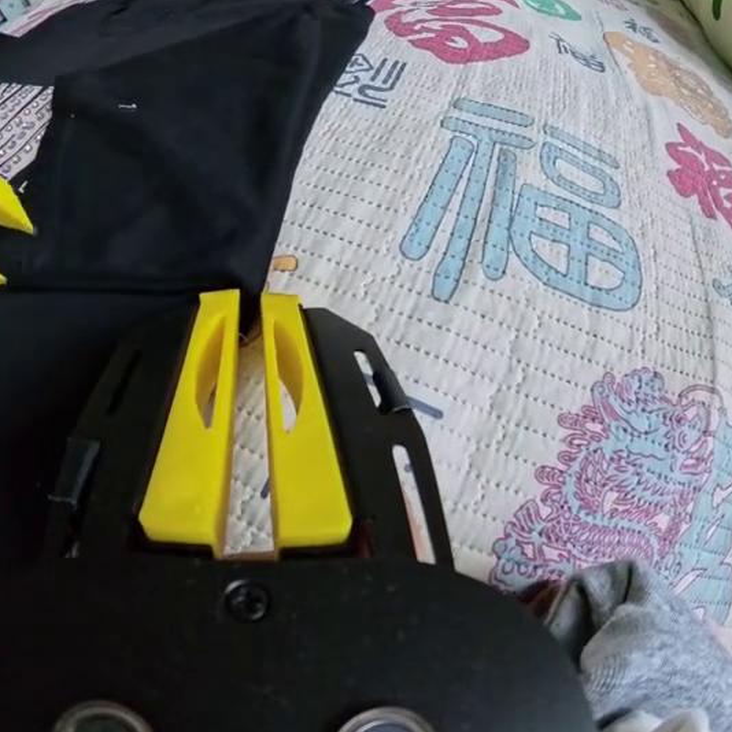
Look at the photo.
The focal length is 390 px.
Query: what depth is the bed seen at [554, 213] at
Use a full sentence. Answer 'not visible' if you can't see it.
Result: The bed seen at [554, 213] lies at roughly 41.0 cm from the camera.
Query: camera to the spot at pixel [346, 188] distance pls
Use a full sentence.
Result: The spot at pixel [346, 188] lies at roughly 39.0 cm from the camera.
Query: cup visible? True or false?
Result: false
Query: camera to the spot at pixel [525, 154] distance pls
Use a full sentence.
Result: The depth of the spot at pixel [525, 154] is 43.5 cm.
